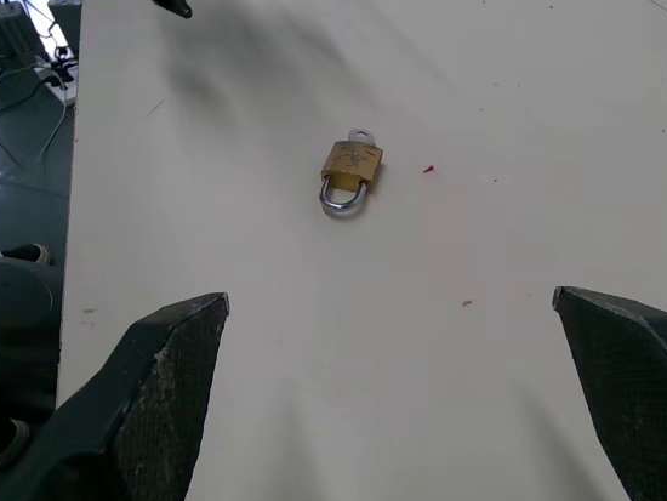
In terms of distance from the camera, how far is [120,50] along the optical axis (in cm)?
29.9

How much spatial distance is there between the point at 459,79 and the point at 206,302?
0.743 feet

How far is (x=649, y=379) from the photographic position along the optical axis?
7.0 centimetres

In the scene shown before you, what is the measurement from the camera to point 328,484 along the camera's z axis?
0.140 m

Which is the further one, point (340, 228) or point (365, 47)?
point (365, 47)

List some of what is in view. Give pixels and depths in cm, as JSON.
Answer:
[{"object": "padlock", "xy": [352, 169], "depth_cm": 21.2}]

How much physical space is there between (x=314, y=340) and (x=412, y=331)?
0.116 feet

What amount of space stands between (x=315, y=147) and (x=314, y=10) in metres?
0.139

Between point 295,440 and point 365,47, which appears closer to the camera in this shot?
point 295,440

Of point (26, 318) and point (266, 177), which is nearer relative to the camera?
point (266, 177)

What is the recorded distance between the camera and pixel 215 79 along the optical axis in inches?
10.89

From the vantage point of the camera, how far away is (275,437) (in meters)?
0.149

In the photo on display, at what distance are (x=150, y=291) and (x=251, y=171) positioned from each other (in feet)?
0.243

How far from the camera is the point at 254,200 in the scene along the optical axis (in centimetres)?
21.6

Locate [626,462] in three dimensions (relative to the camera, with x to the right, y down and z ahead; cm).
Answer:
(4.8, 3.5, 7.6)

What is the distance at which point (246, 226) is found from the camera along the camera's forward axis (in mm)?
207

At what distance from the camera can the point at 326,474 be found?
0.142 m

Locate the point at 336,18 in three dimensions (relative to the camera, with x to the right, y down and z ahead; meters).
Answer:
(0.002, -0.152, 0.315)
